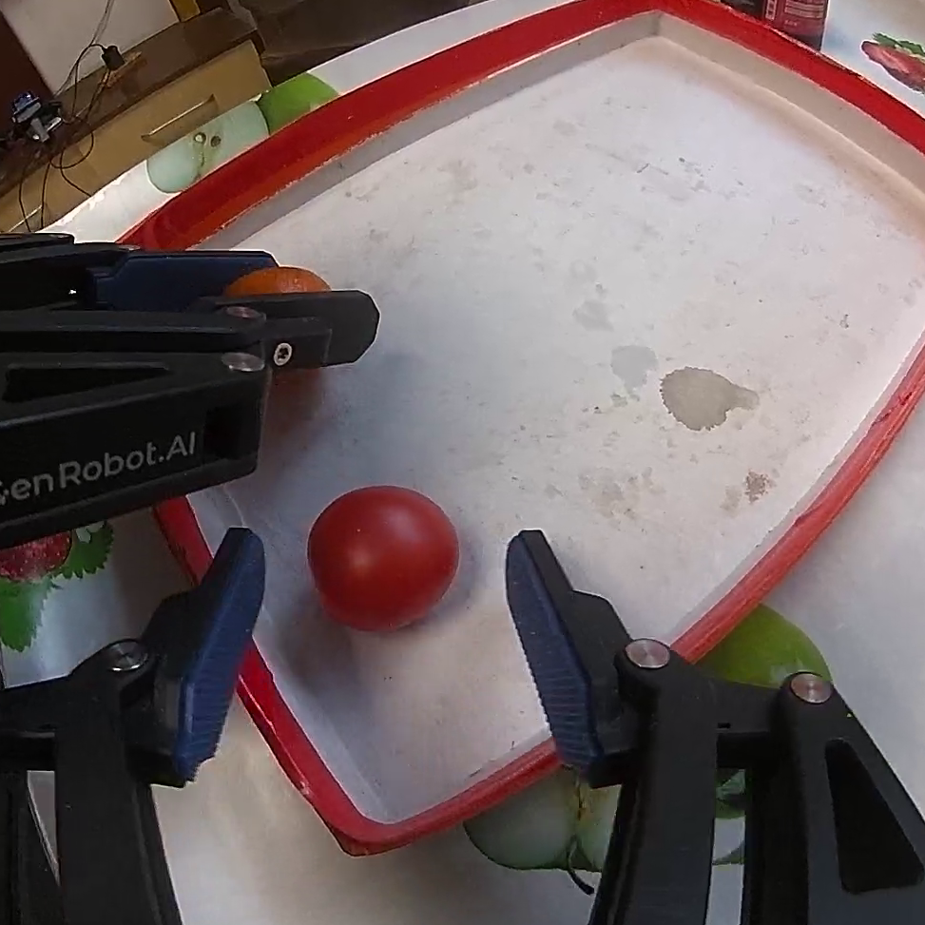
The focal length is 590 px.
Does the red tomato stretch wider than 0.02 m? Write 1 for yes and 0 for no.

1

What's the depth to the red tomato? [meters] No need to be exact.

0.12 m

